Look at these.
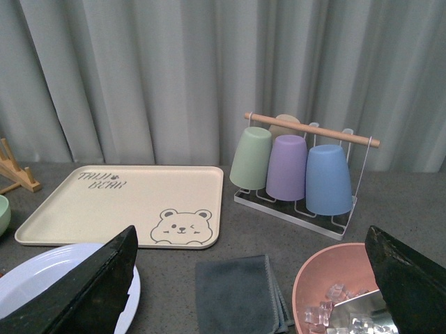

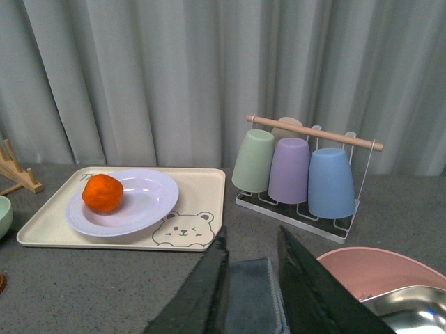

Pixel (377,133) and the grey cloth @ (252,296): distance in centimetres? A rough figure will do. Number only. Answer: 53
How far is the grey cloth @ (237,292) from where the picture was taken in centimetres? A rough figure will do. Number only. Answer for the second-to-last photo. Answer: 40
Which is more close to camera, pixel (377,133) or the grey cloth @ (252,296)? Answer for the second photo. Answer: grey cloth @ (252,296)
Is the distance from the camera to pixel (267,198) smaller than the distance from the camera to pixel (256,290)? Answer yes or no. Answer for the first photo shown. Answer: No.
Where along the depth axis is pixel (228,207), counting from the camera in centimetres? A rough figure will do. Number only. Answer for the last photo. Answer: 60
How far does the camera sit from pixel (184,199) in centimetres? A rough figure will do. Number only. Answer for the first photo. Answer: 61
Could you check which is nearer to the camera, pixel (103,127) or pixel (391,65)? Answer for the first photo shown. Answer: pixel (391,65)
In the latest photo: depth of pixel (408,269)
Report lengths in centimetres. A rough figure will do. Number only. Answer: 34
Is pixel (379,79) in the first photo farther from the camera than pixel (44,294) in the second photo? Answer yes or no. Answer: Yes.
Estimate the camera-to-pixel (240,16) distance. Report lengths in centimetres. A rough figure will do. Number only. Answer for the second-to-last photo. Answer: 57
